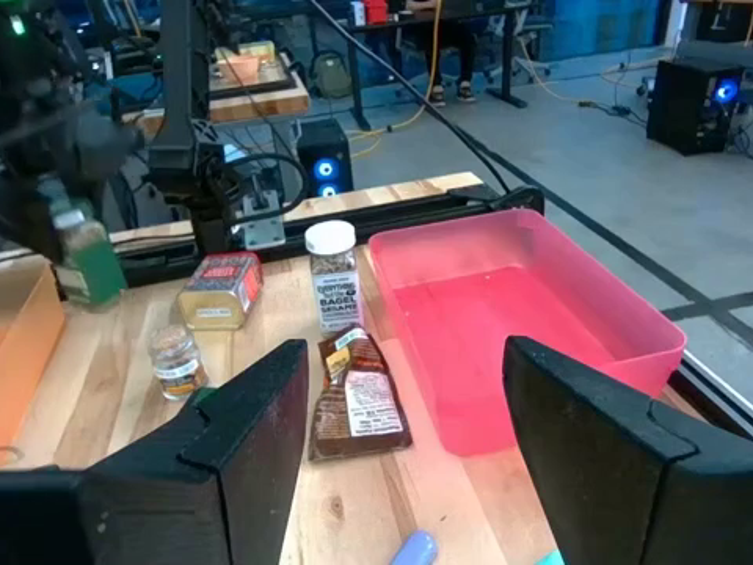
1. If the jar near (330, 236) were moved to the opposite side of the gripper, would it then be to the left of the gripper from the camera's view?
no
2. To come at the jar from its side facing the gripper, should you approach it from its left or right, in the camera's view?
right
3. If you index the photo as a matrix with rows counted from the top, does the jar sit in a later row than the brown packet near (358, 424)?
no
